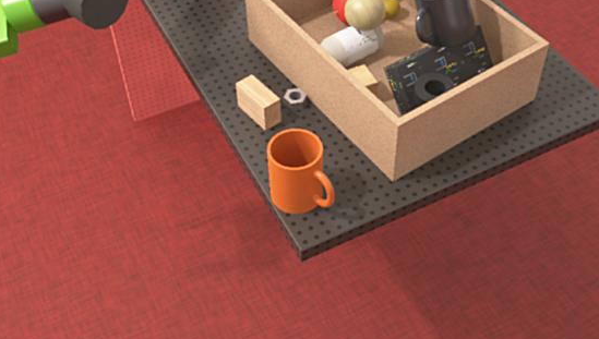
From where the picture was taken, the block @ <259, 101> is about 1.24 m away.
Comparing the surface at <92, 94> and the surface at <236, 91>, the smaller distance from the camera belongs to the surface at <236, 91>.
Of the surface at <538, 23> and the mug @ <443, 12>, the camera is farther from the surface at <538, 23>.
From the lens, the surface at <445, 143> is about 1.22 m away.
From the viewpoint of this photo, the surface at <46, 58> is 2.36 m away.
